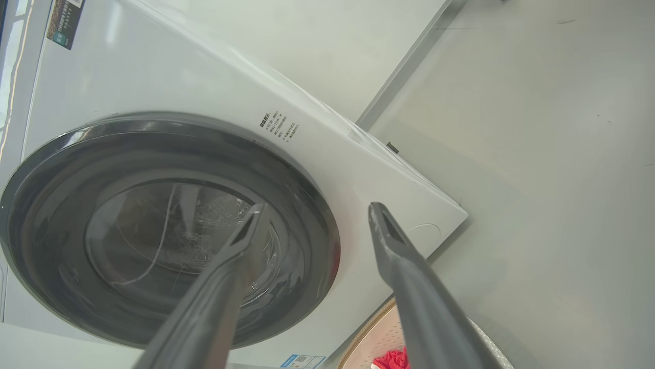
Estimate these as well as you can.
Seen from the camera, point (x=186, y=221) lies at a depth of 43.8 cm.
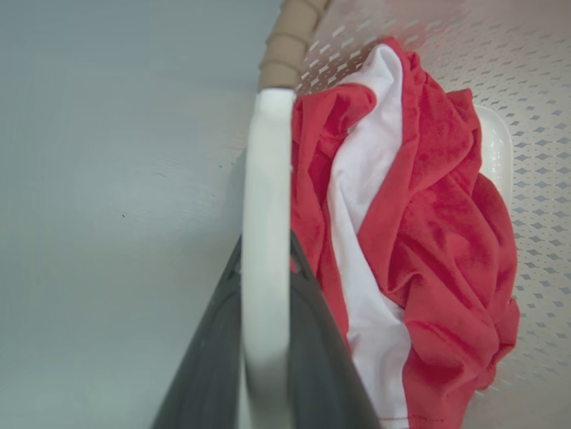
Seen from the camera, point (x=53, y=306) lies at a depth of 20.1 cm.
